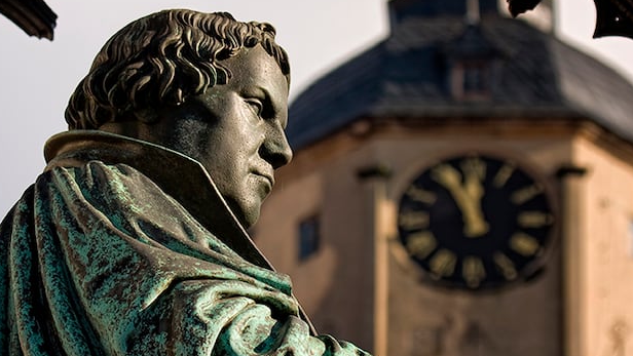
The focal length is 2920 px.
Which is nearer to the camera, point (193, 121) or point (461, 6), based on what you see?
point (193, 121)

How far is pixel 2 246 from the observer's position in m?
4.64

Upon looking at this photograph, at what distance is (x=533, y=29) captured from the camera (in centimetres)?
4638

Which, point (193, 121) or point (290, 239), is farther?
point (290, 239)

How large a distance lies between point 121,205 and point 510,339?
3830cm

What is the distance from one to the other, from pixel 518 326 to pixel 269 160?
38183mm

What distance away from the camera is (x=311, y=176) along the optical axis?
44375 millimetres

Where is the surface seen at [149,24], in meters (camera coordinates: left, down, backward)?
(0.27, -0.25, -4.77)

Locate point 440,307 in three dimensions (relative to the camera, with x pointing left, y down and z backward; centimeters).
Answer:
(-181, 190, -4281)

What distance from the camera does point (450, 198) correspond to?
44220 millimetres

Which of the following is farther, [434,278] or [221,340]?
[434,278]

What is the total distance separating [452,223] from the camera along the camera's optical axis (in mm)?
44031

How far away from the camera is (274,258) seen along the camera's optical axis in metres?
45.2

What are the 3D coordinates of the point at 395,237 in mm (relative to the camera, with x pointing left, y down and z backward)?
(-1180, 894, -43874)

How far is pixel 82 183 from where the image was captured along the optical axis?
4629 mm

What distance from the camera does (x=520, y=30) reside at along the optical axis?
46.0 meters

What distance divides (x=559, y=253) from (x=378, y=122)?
3.36 metres

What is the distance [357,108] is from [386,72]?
109 centimetres

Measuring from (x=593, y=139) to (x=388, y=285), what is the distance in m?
3.78

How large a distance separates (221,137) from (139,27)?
229 millimetres

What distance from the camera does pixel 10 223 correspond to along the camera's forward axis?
184 inches
